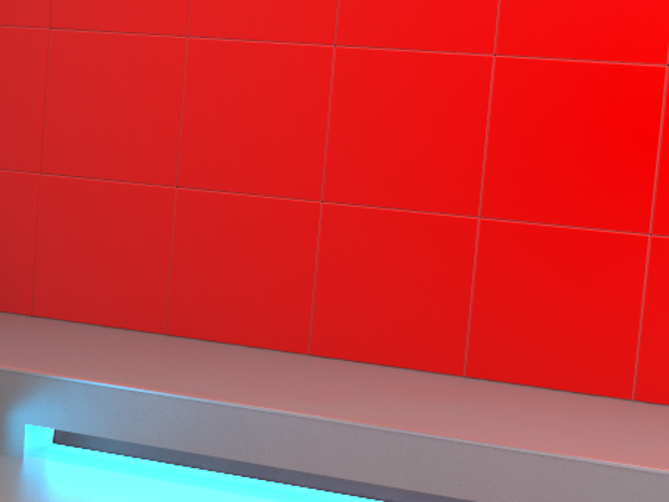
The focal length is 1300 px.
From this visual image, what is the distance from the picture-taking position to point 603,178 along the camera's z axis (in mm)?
3993

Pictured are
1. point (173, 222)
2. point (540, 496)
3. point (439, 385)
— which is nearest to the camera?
point (540, 496)

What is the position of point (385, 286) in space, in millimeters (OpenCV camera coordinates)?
(157, 113, 4172)

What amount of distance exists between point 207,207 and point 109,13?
0.74 meters

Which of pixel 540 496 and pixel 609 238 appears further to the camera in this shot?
pixel 609 238

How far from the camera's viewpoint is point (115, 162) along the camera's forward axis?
435 cm

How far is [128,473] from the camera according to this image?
11.8 feet

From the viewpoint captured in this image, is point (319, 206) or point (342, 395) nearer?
point (342, 395)

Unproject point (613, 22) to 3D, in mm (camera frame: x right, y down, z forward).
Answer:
(822, -678, 3945)

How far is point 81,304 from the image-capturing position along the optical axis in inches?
174

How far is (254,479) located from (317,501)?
0.23 metres

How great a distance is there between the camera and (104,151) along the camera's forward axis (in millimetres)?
4352

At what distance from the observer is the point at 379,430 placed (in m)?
3.39

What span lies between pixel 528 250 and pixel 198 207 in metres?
1.07

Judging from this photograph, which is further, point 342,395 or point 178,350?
point 178,350

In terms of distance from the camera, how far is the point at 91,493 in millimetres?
3391

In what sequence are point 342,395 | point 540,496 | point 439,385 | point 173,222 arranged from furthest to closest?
point 173,222 > point 439,385 > point 342,395 > point 540,496

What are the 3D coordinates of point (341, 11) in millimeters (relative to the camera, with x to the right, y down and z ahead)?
(20, -761, 4125)

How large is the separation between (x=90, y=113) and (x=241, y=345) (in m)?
0.94

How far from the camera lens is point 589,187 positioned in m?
4.01

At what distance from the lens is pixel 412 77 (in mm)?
4094

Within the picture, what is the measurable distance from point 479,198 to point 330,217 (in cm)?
47

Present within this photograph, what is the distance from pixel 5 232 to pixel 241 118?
0.95 meters
